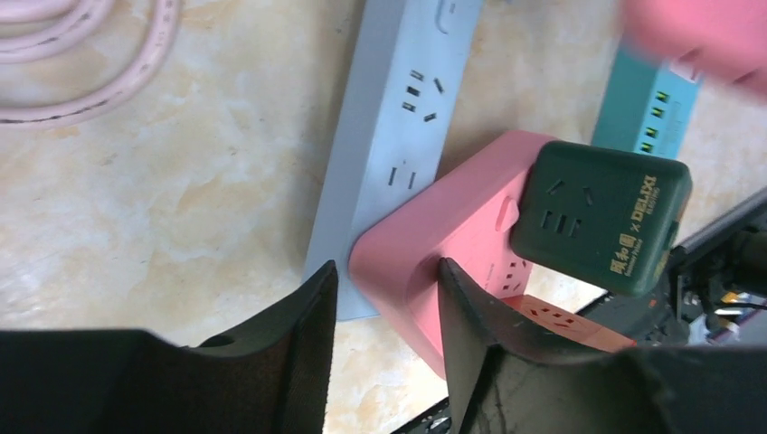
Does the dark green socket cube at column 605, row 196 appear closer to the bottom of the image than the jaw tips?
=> no
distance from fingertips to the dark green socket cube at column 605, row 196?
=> ~94 millimetres
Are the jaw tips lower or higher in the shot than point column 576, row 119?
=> lower
